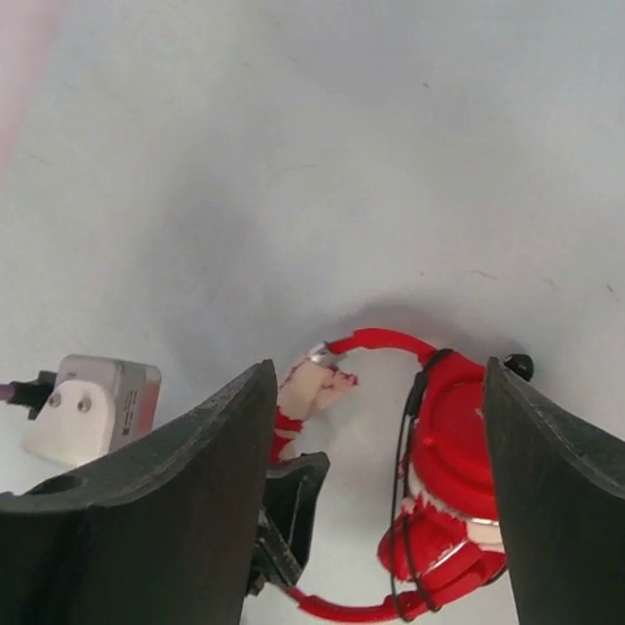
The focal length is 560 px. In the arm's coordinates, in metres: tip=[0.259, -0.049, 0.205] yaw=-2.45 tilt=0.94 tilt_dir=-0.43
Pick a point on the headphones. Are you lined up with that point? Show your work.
Headphones: pixel (442, 554)
Going straight down, the gripper lands at: (553, 318)
Gap right in the image: about -0.031 m
Gap up in the image: about -0.111 m
Image right, in the arm's axes = (cos(yaw), sin(yaw)) = (cos(-2.45), sin(-2.45)) = (-0.770, -0.638)
Image up, in the arm's axes = (-sin(yaw), cos(yaw)) = (0.638, -0.770)
Move = gap right * image right + gap up * image up = -0.031 * (-0.770, -0.638) + (-0.111) * (0.638, -0.770) = (-0.047, 0.105) m
Target = tip + move = (0.259, -0.049) + (-0.047, 0.105) = (0.212, 0.056) m
Length of the move = sqrt((-0.047)^2 + 0.105^2) = 0.115 m
Lined up (within 0.02 m)? 0.115 >= 0.02, so no
